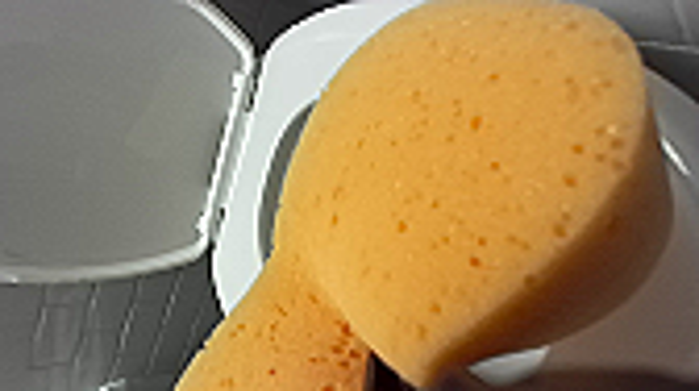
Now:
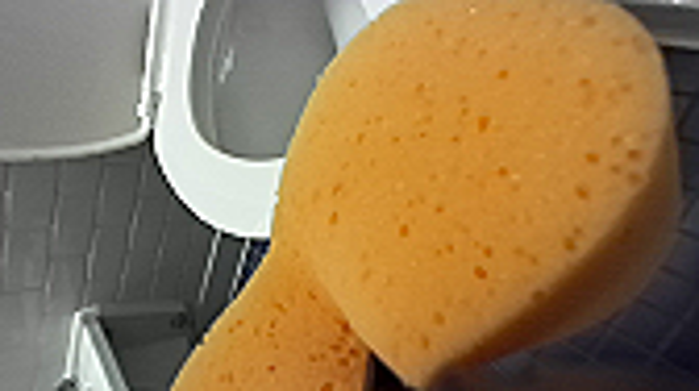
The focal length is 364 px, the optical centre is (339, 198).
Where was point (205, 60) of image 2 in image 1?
[280, 184]
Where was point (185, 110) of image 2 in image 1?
[251, 239]
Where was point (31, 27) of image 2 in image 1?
[102, 143]
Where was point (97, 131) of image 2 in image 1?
[153, 246]
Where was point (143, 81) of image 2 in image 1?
[209, 194]
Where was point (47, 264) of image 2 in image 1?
[81, 339]
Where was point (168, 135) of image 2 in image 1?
[229, 261]
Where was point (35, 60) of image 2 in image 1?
[100, 176]
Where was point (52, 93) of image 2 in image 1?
[112, 209]
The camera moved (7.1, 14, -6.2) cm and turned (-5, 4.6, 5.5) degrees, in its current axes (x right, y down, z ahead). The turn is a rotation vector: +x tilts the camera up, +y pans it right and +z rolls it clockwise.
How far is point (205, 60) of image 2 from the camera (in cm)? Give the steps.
In image 1: (280, 184)
Lens distortion: small
Corrected for the turn = (280, 184) rotated by (5, -4.6, -5.5) degrees = (246, 159)
Shift in y = 159 − 60 = 99 px
Pixels from centre = 159 − 198 = -39 px
Depth = (focal length × move down − pixels from centre × move ahead) / shift = (364 × 14 − (-39) × (-6.2)) / 99 = (5096 − 241.8) / 99 = 4854.2 / 99 = 49.0 cm
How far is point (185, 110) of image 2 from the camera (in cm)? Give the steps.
In image 1: (251, 239)
Lens distortion: small
Corrected for the turn = (251, 239) rotated by (5, -4.6, -5.5) degrees = (223, 217)
Shift in y = 217 − 110 = 107 px
Pixels from centre = 217 − 198 = 19 px
Depth = (focal length × move down − pixels from centre × move ahead) / shift = (364 × 14 − 19 × (-6.2)) / 107 = (5096 − (-117.8)) / 107 = 5213.8 / 107 = 48.7 cm
